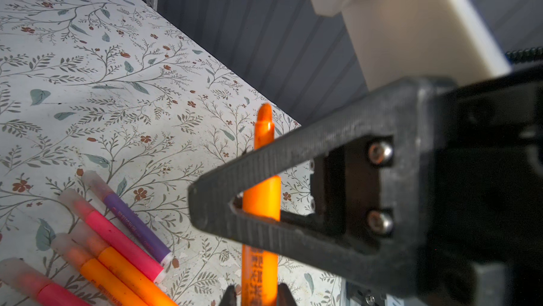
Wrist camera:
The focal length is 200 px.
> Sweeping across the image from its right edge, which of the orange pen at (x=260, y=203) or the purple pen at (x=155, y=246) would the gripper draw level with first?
The orange pen.
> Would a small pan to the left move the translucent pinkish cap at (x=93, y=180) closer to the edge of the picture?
No.
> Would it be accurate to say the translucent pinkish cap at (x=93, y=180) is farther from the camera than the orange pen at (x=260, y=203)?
Yes.
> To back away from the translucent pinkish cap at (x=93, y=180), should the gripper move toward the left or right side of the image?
Right.
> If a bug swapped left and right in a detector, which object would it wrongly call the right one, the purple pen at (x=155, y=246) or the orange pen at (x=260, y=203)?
The purple pen.
